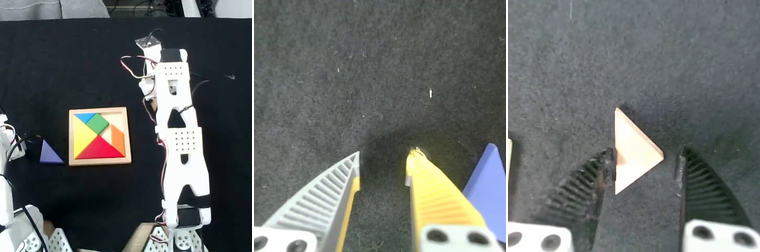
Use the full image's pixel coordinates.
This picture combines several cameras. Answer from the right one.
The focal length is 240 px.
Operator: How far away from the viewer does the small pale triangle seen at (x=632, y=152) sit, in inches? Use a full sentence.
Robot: The small pale triangle seen at (x=632, y=152) is at a depth of 4.7 inches.
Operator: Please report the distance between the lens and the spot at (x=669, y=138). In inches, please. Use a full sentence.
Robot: Along the camera's viewing axis, the spot at (x=669, y=138) is 4.8 inches out.
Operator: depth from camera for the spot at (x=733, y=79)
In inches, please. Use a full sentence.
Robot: The estimated depth of the spot at (x=733, y=79) from the camera is 4.3 inches.
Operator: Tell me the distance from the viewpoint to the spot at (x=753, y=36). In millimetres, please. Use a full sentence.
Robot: In camera coordinates, the spot at (x=753, y=36) has a depth of 101 millimetres.
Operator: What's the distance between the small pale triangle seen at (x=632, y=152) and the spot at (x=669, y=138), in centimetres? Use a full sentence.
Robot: The distance of the small pale triangle seen at (x=632, y=152) from the spot at (x=669, y=138) is about 2.1 centimetres.
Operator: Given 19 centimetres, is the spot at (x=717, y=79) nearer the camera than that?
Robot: yes
